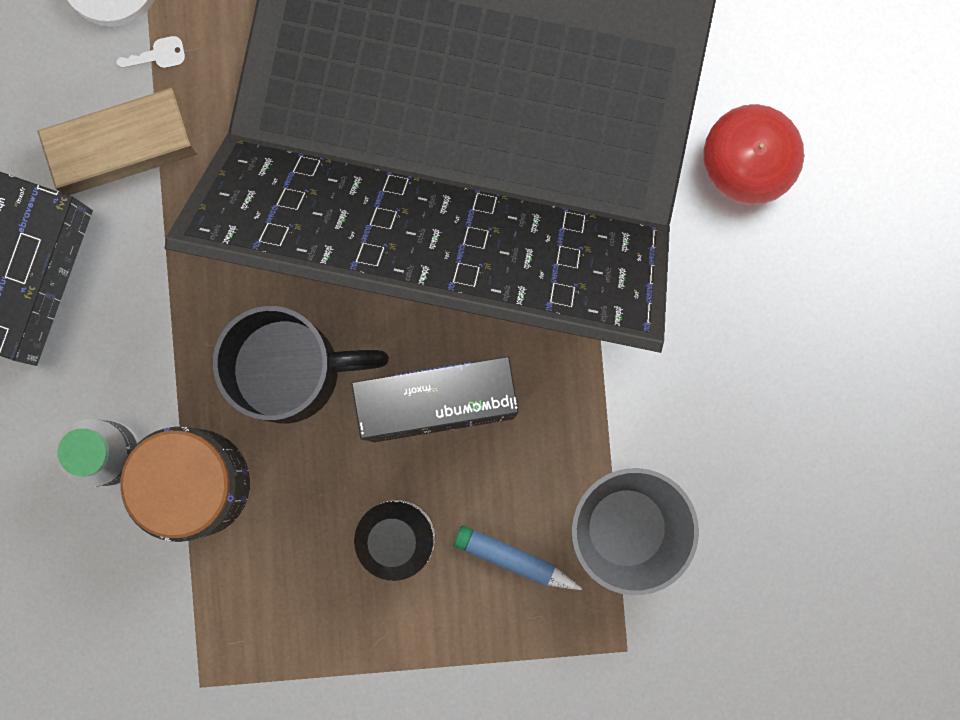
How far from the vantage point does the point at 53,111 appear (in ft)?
4.91

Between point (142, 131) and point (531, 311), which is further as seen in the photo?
point (142, 131)

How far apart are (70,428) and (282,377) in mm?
152

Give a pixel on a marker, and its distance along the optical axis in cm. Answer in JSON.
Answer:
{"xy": [512, 559], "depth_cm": 146.7}

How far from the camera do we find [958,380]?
4.886 ft

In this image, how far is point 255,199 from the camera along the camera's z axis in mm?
1391

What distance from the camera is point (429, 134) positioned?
1484mm

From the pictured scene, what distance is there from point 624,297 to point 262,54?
12.38 inches

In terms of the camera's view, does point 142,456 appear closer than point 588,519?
Yes

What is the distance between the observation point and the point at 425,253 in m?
1.36

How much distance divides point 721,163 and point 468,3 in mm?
204

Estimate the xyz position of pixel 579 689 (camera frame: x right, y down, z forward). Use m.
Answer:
(0.067, 0.220, 1.479)

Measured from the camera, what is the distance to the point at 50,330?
1.49 metres

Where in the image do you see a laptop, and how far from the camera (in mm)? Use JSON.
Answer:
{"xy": [462, 155], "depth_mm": 1482}

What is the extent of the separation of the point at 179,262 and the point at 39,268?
11.0 cm

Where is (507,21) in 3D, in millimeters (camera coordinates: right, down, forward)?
(18, -228, 1487)

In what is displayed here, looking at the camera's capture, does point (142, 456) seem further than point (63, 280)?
No

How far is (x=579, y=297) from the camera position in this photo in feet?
4.42

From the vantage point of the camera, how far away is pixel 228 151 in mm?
1456
